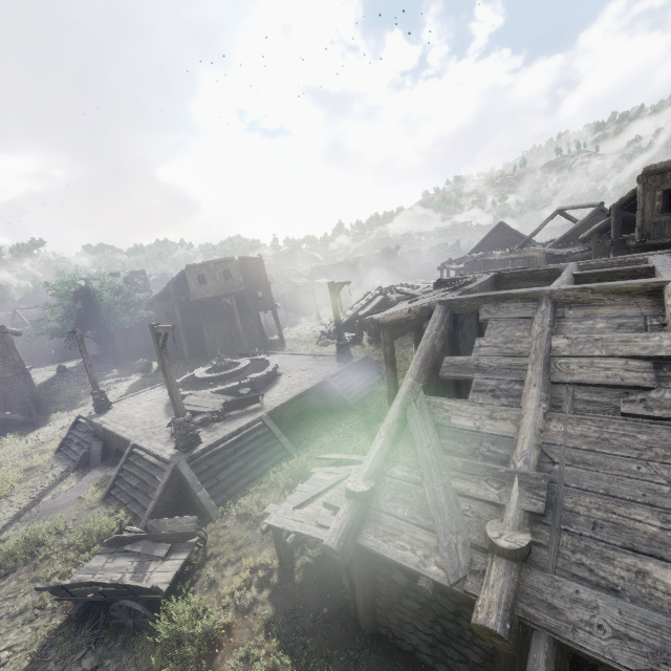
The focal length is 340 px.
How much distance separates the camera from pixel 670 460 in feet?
14.7

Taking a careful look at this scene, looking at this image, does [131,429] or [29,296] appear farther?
[29,296]

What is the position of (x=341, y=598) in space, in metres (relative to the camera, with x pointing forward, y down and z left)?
(7.51, 5.88, -0.13)

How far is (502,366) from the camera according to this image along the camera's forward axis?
684 cm

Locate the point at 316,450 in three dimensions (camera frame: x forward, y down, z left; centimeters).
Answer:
(1381, 473, 80)

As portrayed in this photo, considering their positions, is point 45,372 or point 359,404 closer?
point 359,404

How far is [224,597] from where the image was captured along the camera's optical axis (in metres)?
8.05

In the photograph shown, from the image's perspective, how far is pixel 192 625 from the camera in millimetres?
7262

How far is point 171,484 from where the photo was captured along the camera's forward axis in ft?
37.3

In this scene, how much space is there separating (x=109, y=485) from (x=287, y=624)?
990 cm

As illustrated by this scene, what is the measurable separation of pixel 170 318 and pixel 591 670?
135 ft

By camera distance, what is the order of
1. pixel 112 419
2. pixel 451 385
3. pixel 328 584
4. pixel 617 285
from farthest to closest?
pixel 112 419, pixel 451 385, pixel 328 584, pixel 617 285

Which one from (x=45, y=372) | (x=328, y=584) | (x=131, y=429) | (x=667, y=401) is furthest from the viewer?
(x=45, y=372)

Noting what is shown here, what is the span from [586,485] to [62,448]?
2310 cm

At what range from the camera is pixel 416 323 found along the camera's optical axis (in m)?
12.0

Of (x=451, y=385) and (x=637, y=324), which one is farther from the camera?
(x=451, y=385)

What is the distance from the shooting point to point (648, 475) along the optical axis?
449 cm

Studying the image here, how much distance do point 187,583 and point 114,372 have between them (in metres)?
32.6

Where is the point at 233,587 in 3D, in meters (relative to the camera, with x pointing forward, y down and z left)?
(8.16, 6.14, 2.49)

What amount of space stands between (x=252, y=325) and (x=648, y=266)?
1222 inches

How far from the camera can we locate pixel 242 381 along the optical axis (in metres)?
17.4

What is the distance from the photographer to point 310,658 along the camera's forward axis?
645 centimetres

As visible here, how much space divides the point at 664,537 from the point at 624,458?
101 centimetres
